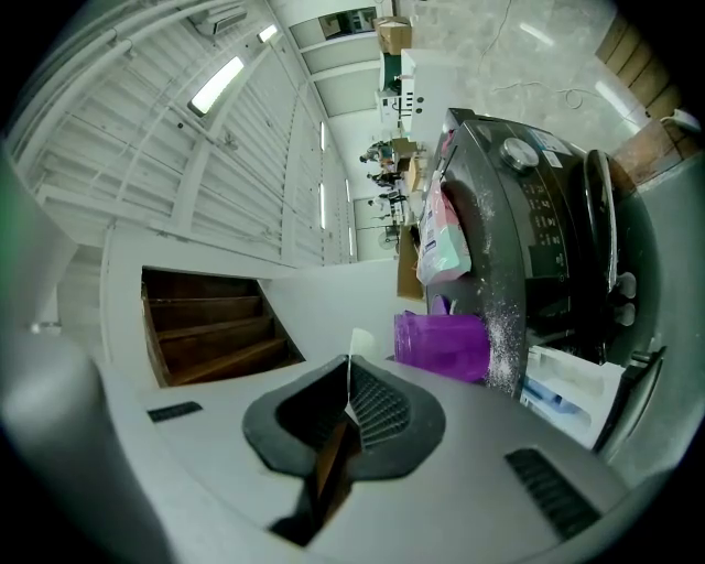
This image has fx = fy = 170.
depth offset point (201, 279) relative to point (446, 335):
3.0 feet
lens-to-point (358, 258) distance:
16.5 feet
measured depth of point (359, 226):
16.9 feet
